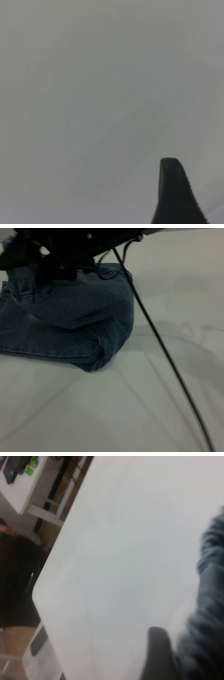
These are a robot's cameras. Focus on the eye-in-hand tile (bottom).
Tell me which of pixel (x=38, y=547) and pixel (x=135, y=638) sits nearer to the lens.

pixel (x=135, y=638)

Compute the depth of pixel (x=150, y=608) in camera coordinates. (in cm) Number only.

35.3

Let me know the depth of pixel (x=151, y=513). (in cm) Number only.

40.4

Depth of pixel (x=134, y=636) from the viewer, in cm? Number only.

36.1

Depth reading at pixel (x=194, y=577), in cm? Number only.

31.3

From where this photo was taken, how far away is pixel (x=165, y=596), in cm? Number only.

33.9

